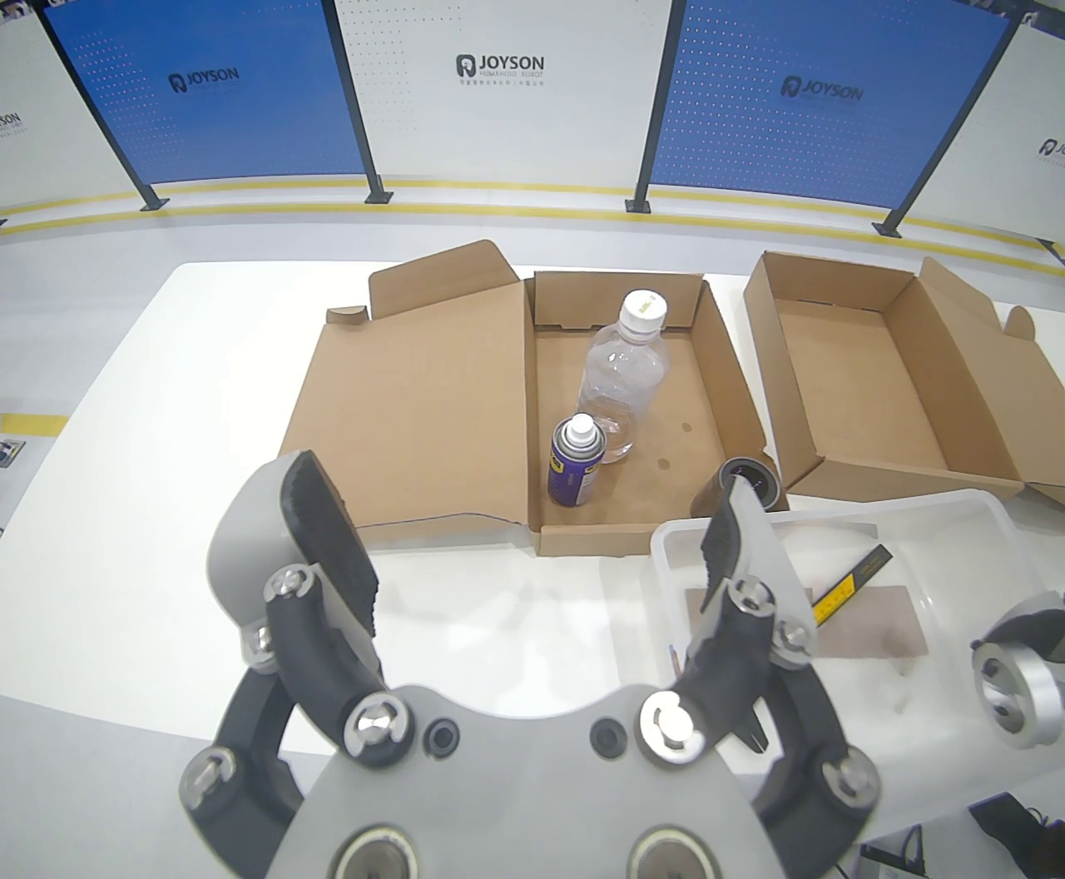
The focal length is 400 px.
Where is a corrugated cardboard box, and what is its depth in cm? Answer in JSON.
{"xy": [430, 410], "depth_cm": 40.8}
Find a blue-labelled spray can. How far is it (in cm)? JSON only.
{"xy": [578, 444], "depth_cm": 31.2}
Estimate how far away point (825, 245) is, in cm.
205.5
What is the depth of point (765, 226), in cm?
211.3
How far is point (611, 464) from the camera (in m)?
0.418
